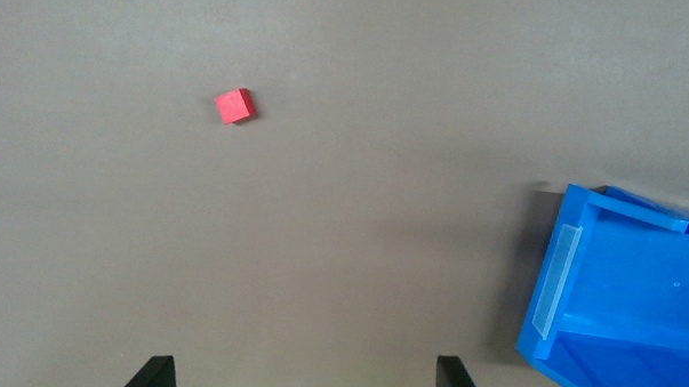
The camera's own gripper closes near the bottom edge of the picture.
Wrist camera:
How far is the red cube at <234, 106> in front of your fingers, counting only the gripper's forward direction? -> 15.8 in.
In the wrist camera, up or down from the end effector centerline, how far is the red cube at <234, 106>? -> 6.6 in up.
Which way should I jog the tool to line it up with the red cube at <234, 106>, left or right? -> Left.
